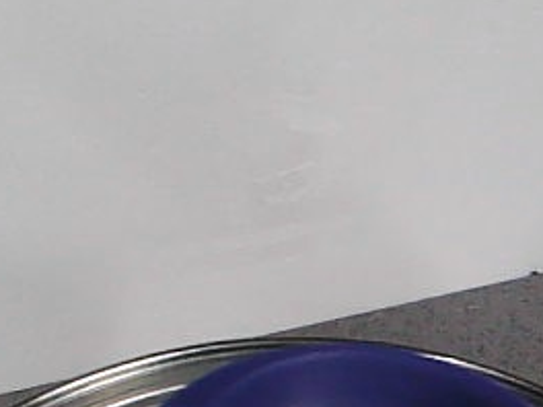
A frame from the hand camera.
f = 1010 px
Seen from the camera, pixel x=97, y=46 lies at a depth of 355mm.
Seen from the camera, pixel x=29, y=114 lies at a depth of 357mm.
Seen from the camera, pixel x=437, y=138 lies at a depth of 429mm.
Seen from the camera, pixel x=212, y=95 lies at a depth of 379mm.
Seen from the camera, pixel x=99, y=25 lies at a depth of 352mm.
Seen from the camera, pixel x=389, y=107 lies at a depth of 411mm.
